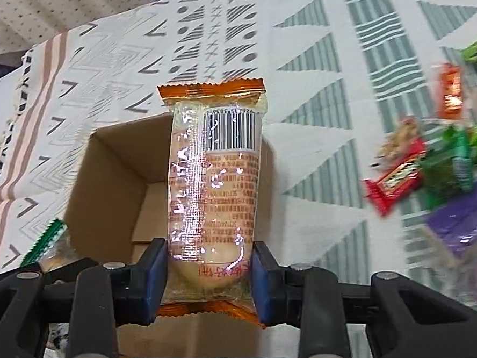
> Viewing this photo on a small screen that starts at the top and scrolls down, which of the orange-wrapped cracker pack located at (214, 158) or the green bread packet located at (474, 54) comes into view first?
the green bread packet
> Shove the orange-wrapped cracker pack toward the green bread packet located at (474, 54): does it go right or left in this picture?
right
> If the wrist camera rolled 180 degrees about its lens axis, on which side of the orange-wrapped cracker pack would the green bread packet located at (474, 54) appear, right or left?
left
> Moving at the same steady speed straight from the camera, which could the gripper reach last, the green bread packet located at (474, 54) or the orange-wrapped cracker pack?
the green bread packet
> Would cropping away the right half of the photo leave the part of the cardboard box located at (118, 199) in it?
yes
